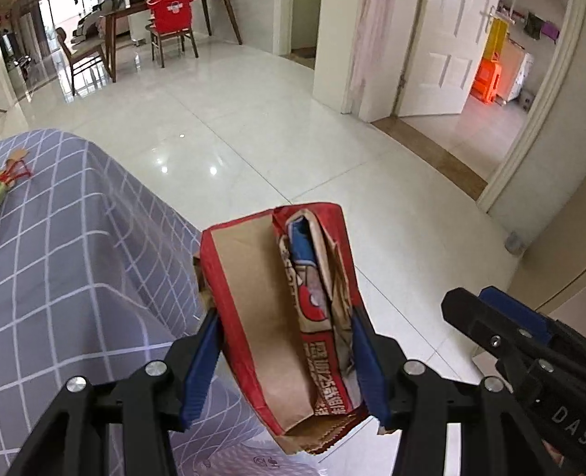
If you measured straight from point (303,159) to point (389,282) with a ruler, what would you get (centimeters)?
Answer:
Looks like 70.1 centimeters.
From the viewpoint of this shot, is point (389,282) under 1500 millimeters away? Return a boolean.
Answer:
true
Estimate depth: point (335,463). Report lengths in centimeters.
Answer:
About 57.9 centimeters.
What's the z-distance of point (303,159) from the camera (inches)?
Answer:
The camera is 51.1 inches from point (303,159).
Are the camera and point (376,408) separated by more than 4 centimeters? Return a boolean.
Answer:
true
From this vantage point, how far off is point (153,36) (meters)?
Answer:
Estimated at 2.164 meters.
